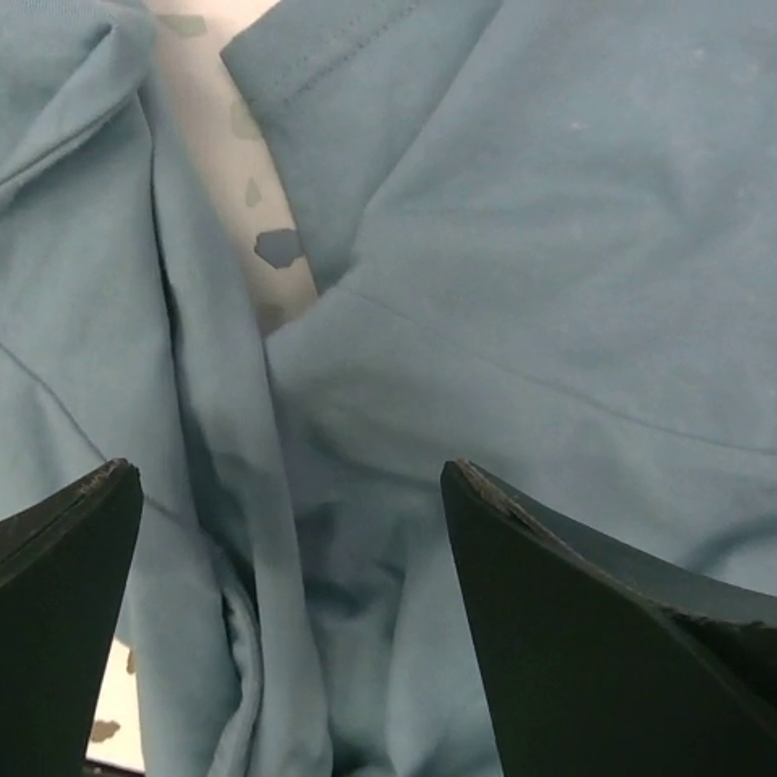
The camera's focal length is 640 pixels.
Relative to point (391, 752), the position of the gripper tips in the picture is higher.
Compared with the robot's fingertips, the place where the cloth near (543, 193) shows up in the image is higher.
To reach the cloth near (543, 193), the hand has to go right.
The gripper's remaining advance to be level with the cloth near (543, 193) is 3.1 inches.
